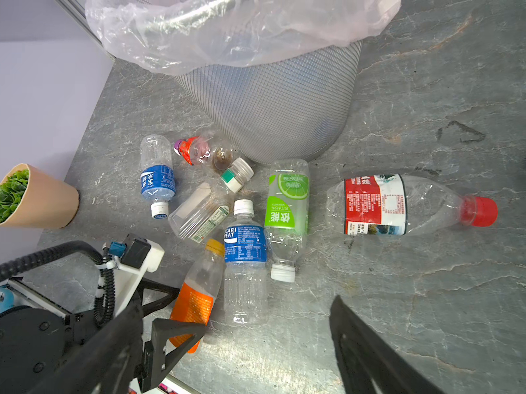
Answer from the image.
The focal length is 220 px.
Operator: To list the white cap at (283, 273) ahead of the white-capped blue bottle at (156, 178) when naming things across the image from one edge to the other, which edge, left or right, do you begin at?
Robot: right
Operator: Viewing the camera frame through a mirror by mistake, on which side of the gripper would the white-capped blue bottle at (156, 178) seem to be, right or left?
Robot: right
